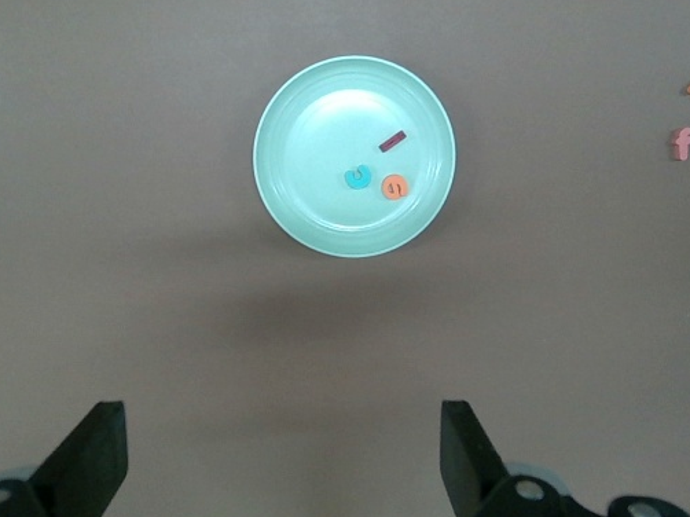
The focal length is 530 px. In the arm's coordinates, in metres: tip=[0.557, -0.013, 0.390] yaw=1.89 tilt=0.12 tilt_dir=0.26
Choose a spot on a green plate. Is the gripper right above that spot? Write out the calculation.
Green plate: at (315, 193)
Spot straight below the gripper: (311, 192)
Error right in the image ≈ 0.004 m
Error up in the image ≈ 0.000 m
Image right, in the arm's axes = (cos(yaw), sin(yaw)) = (cos(1.89), sin(1.89)) = (-0.314, 0.949)
Image up, in the arm's axes = (-sin(yaw), cos(yaw)) = (-0.949, -0.314)
Move = error right × image right + error up × image up = 0.004 × (-0.314, 0.949) + 0.000 × (-0.949, -0.314) = (-0.001, 0.004) m
Goal = tip + move = (0.557, -0.013) + (-0.001, 0.004) = (0.556, -0.009) m
Length of the move = √((-0.001)² + 0.004²) = 0.004 m
Lined up (within 0.02 m)? 0.004 < 0.02, so yes
